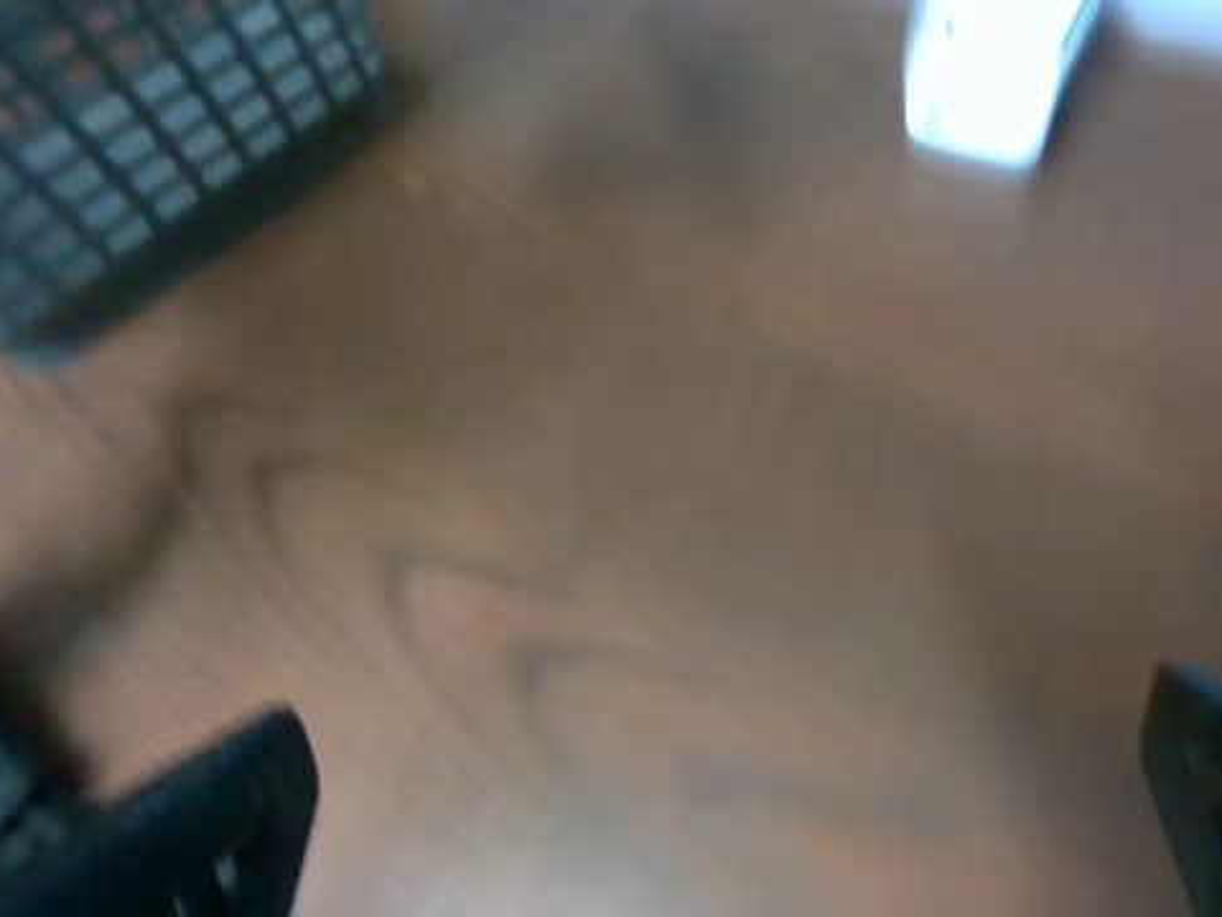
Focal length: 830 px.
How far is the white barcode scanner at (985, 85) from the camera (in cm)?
48.8
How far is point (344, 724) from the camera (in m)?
0.382
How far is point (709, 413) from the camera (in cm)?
44.1
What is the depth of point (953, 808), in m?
0.322
